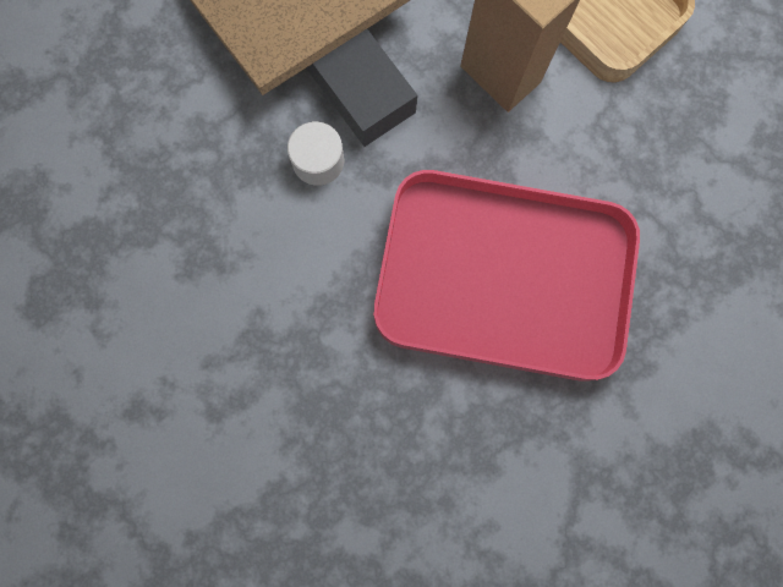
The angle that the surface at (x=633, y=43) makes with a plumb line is 90 degrees.
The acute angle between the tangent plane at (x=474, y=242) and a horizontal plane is 0 degrees.
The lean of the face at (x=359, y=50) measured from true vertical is 90 degrees.
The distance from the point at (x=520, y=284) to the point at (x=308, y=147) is 15.8 cm.
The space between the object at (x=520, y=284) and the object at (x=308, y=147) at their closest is 4.0 cm.
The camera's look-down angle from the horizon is 80 degrees.
